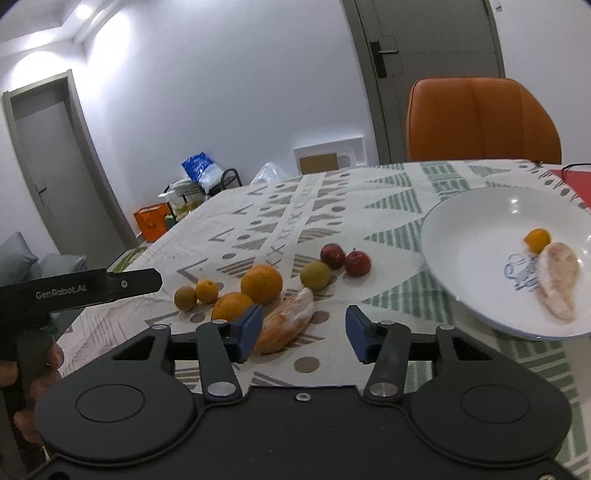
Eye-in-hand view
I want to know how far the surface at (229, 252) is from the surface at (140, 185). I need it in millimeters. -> 2509 millimeters
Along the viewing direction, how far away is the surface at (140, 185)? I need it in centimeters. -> 228.8 centimeters
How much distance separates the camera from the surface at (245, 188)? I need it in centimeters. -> 58.9 centimeters
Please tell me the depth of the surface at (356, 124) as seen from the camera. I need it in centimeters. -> 155.3 centimeters
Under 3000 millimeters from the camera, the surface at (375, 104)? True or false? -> true
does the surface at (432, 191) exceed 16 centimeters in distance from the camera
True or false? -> true
